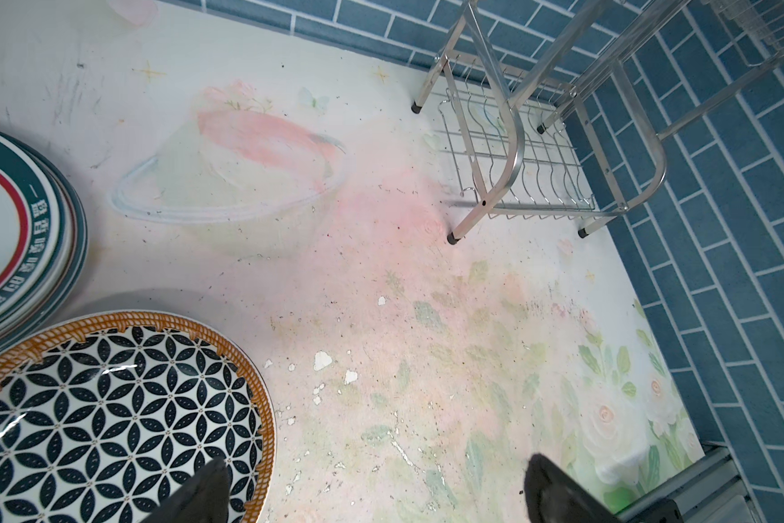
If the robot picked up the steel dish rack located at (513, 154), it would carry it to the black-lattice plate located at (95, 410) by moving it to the left in the frame.
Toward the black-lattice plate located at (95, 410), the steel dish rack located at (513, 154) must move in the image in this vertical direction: down.
